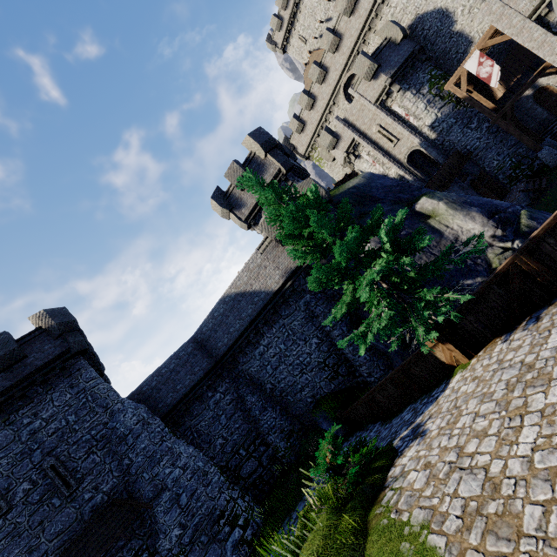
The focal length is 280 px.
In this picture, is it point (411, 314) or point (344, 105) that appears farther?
point (344, 105)

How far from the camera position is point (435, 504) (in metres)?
4.50

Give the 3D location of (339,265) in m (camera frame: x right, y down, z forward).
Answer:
(2.15, -0.44, 9.76)

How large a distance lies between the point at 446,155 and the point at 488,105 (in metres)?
4.23

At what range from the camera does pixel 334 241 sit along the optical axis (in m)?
10.9

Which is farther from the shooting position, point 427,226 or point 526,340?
point 427,226

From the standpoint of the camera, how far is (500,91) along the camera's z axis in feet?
74.7

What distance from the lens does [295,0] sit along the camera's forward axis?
3900 centimetres

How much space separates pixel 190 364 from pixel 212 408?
3.36 metres

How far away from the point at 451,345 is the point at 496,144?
23.5 metres

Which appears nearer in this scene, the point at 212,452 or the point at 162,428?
the point at 162,428

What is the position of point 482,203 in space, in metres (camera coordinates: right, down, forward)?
(9.72, -3.58, 13.26)

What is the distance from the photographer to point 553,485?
11.2 feet

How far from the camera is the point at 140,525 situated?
13703mm

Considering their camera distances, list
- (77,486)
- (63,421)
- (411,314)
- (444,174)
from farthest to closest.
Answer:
1. (444,174)
2. (63,421)
3. (77,486)
4. (411,314)

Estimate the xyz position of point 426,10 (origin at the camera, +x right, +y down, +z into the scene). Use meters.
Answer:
(12.55, -22.72, 23.56)

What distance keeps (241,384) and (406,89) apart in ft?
91.7

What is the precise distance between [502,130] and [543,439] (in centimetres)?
2783

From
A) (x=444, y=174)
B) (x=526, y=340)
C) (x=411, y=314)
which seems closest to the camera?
(x=526, y=340)

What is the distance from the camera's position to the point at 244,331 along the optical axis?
18.3 m

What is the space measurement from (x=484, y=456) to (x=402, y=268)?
206 inches

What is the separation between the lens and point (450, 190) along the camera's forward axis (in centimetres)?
1936

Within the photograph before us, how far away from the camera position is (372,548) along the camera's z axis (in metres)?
4.72
